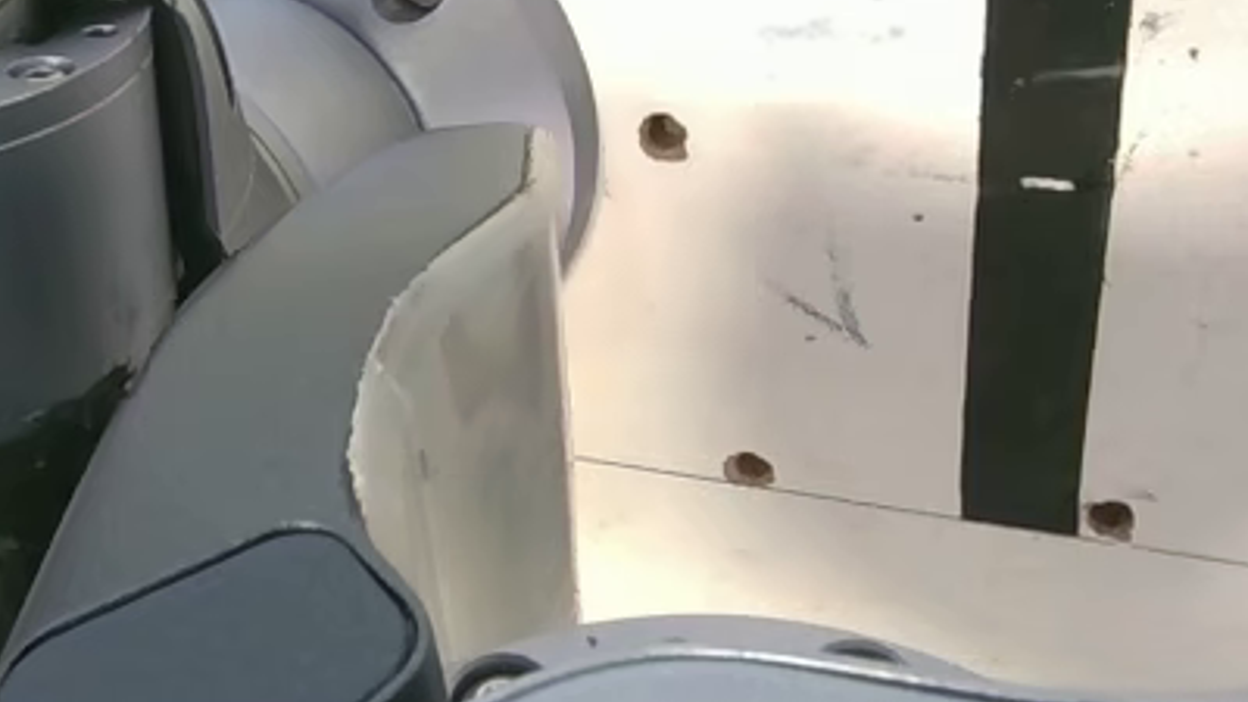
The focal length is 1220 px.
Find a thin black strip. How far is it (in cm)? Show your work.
Pixel: (1068, 63)
Opposite edges: (979, 60), (1126, 68)
Size in the image = sqrt((1126 - 979)**2 + (68 - 60)**2) = 147 px
Actual size ~ 2.1 cm
Distance from the camera = focal length * actual size / size in the image = 1220 * 2.1 / 147 = 17.4 cm
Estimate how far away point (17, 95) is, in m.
0.111
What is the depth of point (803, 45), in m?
0.197
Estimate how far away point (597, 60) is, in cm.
21.2
